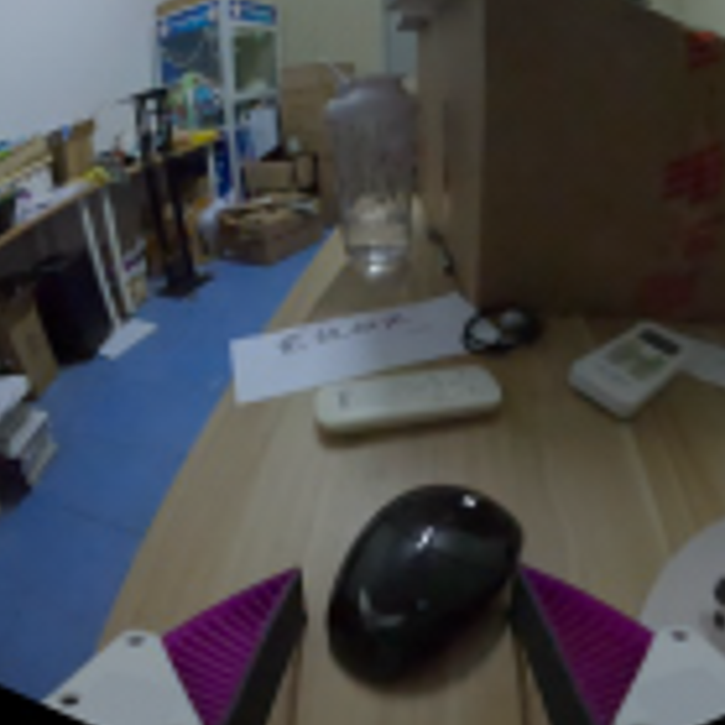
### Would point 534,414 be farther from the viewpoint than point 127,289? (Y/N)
N

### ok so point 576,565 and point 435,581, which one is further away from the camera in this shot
point 576,565

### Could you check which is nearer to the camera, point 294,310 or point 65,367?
point 294,310

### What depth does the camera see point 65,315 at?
about 69 inches

